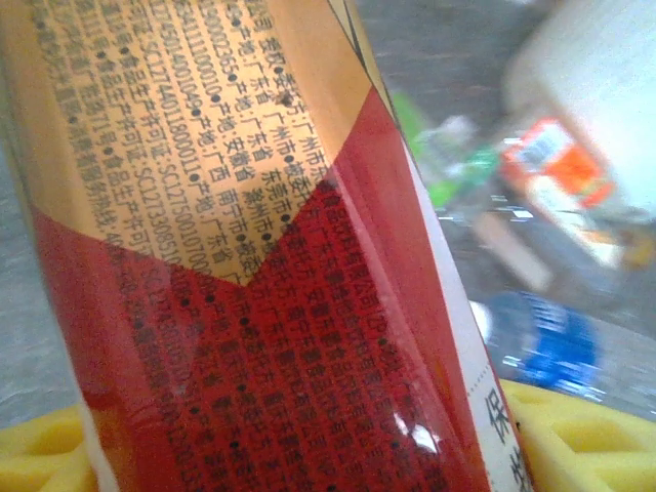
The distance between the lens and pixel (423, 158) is 24.8 centimetres.
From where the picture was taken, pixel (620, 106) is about 29.9 centimetres away.
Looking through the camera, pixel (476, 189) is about 26.9 centimetres away.
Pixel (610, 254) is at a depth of 27.5 centimetres.
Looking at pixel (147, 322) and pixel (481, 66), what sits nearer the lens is pixel (147, 322).
